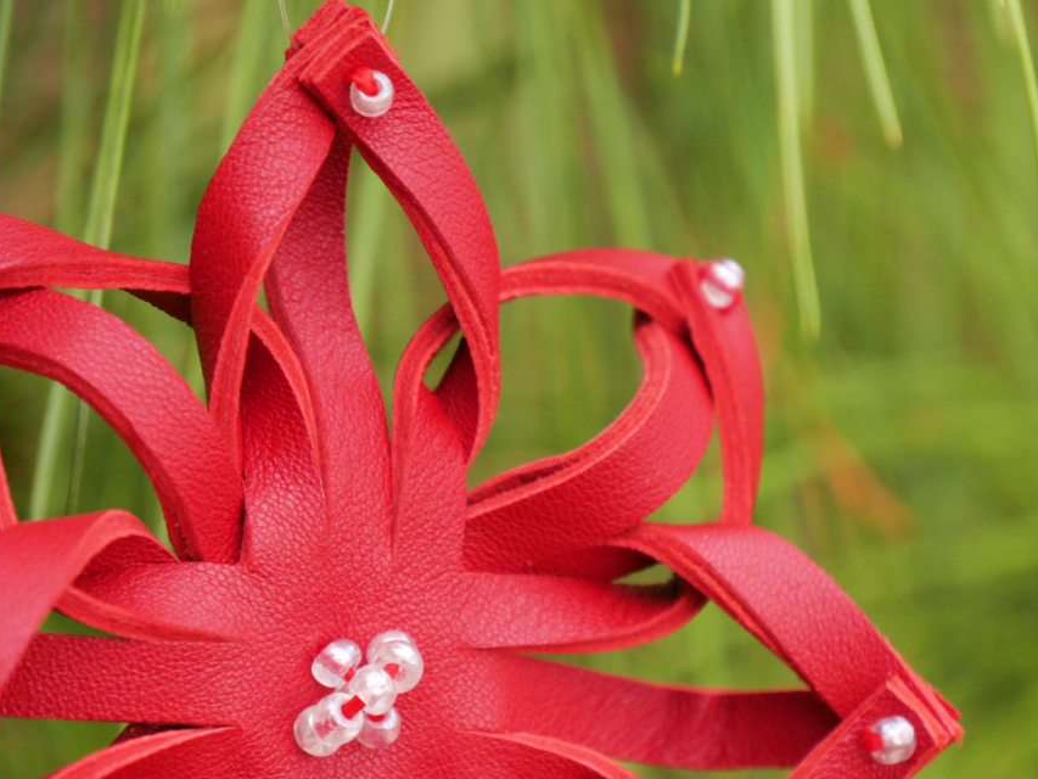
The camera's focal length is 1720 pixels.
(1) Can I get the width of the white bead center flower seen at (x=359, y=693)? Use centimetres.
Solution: About 1.3 centimetres.
